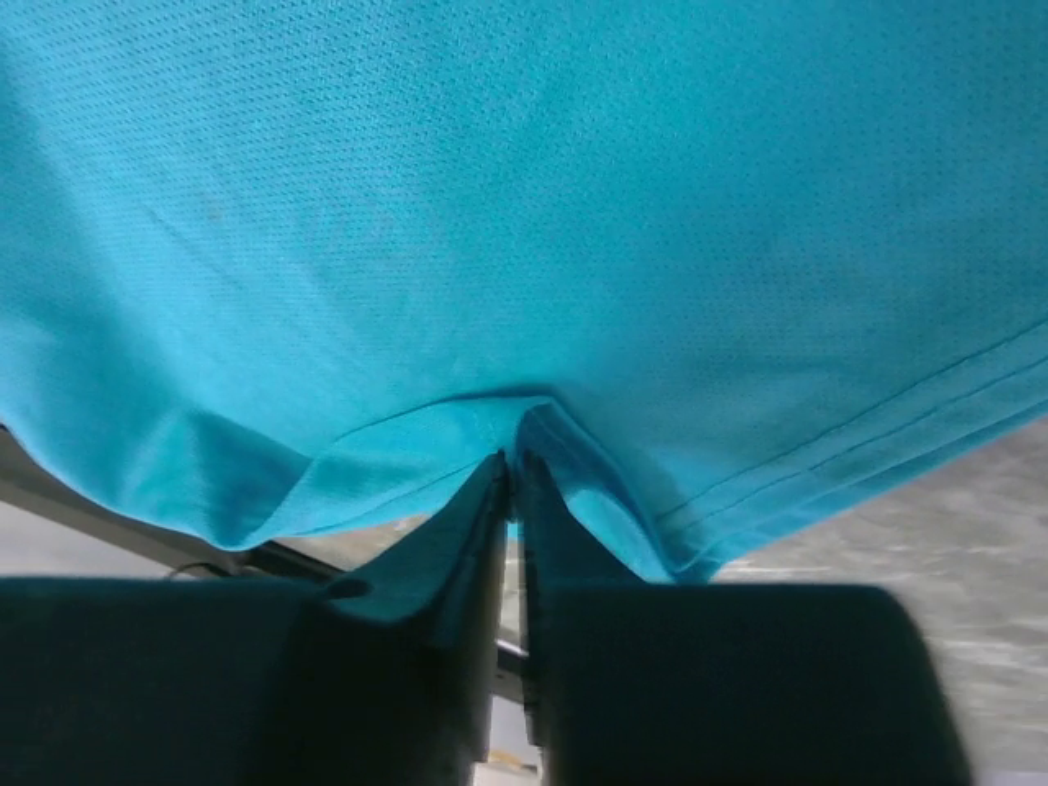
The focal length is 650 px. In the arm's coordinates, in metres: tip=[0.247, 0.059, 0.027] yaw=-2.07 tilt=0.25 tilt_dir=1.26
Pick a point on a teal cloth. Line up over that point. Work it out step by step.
Teal cloth: at (711, 254)
Going straight down, the gripper lands at: (524, 435)
Offset right in the image ≈ 0.033 m
Offset up in the image ≈ 0.057 m
Image right, in the arm's axes = (cos(yaw), sin(yaw)) = (cos(-2.07), sin(-2.07)) = (-0.479, -0.878)
Image up, in the arm's axes = (-sin(yaw), cos(yaw)) = (0.878, -0.479)
Move = offset right * image right + offset up * image up = 0.033 * (-0.479, -0.878) + 0.057 * (0.878, -0.479) = (0.034, -0.056) m
Target = tip + move = (0.247, 0.059) + (0.034, -0.056) = (0.281, 0.003) m
Length of the move = sqrt(0.034^2 + (-0.056)^2) = 0.066 m
Lined up to begin with (within 0.02 m)? 0.066 >= 0.02, so no
